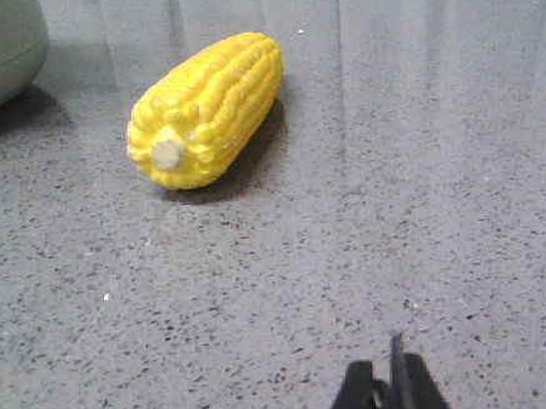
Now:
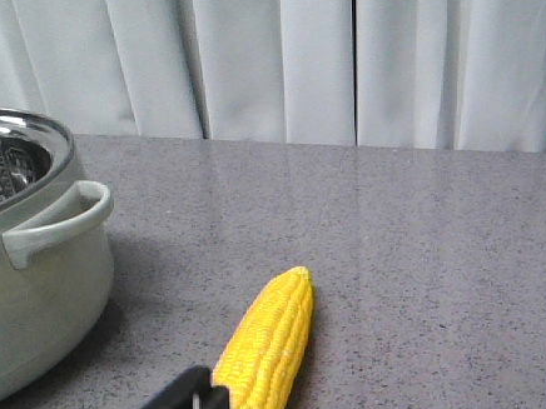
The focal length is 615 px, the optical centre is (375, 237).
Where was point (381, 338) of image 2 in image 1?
[363, 108]
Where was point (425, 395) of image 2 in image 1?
[415, 147]
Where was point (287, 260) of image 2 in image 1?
hidden
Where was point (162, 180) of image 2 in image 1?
[117, 6]
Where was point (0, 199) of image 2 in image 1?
out of view
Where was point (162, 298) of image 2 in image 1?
[108, 82]
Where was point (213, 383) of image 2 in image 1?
on the gripper
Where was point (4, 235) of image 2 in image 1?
out of view
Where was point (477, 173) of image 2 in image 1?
[473, 0]
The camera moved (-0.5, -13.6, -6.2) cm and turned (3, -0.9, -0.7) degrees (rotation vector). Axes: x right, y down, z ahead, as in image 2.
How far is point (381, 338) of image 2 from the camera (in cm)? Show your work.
Same point in image 1: (363, 108)
Lens distortion: small
With the camera's turn undone = (363, 108) rotated by (-3, 0.9, 0.7) degrees = (374, 141)
Shift in y = 141 - 338 = -197 px
Pixels from centre = 141 - 237 = -96 px
Depth = (focal length * move down - pixels from centre * move ahead) / shift = (615 * (-13.6) - (-96) * (-6.2)) / (-197) = (-8364 - 595.2) / (-197) = -8959.2 / (-197) = 45.5 cm
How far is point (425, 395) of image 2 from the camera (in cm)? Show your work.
Same point in image 1: (415, 147)
Lens distortion: small
With the camera's turn undone = (415, 147) rotated by (-3, 0.9, 0.7) degrees = (425, 180)
Shift in y = 180 - 395 = -215 px
Pixels from centre = 180 - 237 = -57 px
Depth = (focal length * move down - pixels from centre * move ahead) / shift = (615 * (-13.6) - (-57) * (-6.2)) / (-215) = (-8364 - 353.4) / (-215) = -8717.4 / (-215) = 40.5 cm
